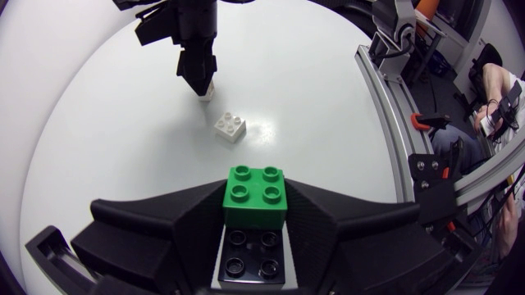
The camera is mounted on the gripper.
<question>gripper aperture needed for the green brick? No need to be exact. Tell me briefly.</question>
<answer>3cm, roughly.</answer>
